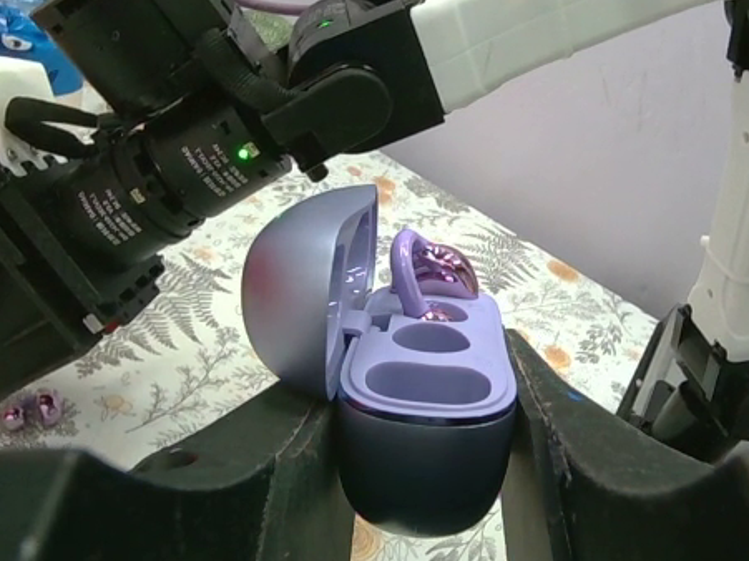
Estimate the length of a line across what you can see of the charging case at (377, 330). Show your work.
True size: about 5.4 cm
Opposite edges: (298, 205), (489, 508)
Size in the image = sqrt((489 - 298)^2 + (508 - 205)^2) = 358 px
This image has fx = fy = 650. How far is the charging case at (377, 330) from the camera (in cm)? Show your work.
Distance = focal length * true size / size in the image = 650 * 5.4 / 358 = 9.8 cm
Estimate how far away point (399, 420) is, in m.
0.09
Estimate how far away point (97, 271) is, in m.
0.31
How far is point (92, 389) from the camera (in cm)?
39.9
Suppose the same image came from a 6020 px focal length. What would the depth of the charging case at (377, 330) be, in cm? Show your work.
Distance = focal length * true size / size in the image = 6020 * 5.4 / 358 = 90.8 cm
